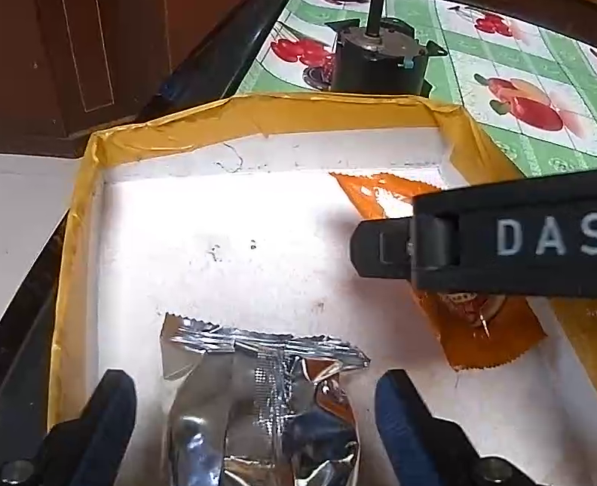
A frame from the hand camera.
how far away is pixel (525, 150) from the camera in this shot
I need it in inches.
Roughly 11.8 in.
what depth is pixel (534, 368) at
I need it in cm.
Roughly 17.8 cm.
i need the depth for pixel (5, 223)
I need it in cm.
Around 121.0 cm.
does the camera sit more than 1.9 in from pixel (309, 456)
yes
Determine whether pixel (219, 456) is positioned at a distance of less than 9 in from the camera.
yes
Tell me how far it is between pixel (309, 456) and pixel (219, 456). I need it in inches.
I get 1.0 in.
